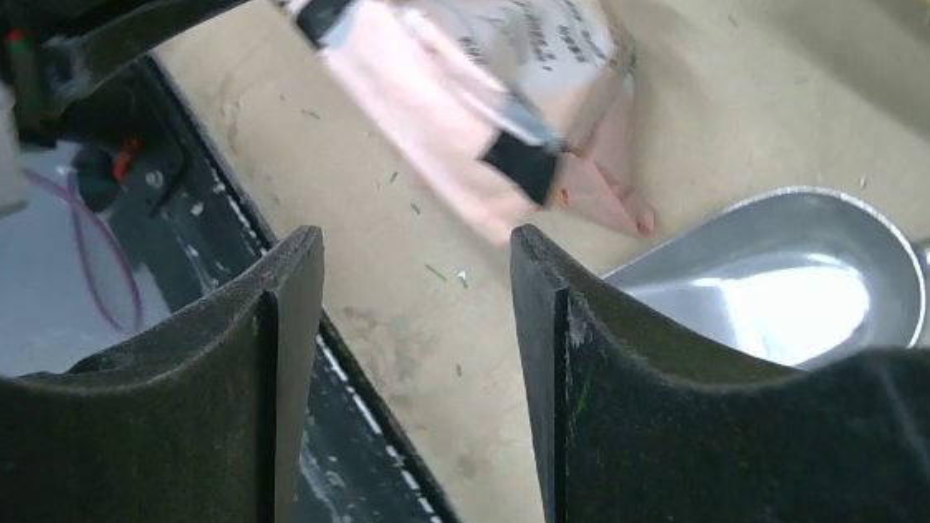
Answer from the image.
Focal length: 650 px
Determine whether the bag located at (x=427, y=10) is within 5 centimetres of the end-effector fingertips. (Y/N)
N.

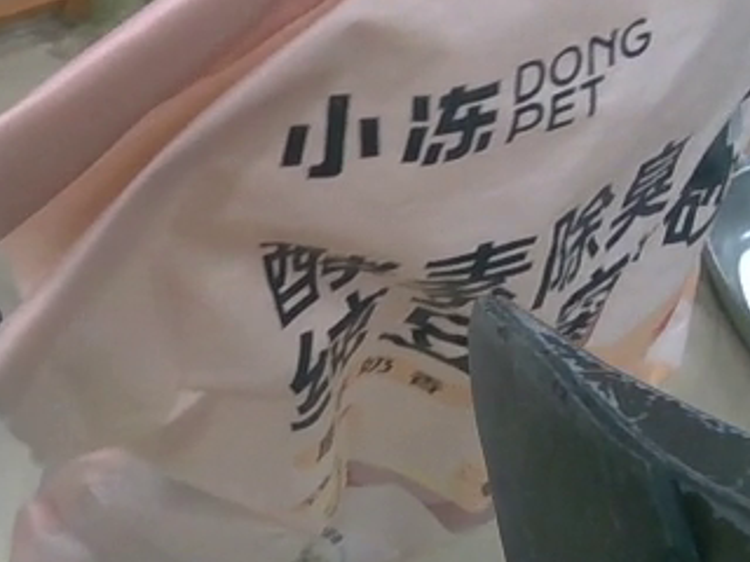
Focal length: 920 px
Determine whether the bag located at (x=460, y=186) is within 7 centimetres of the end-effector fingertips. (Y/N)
Y.

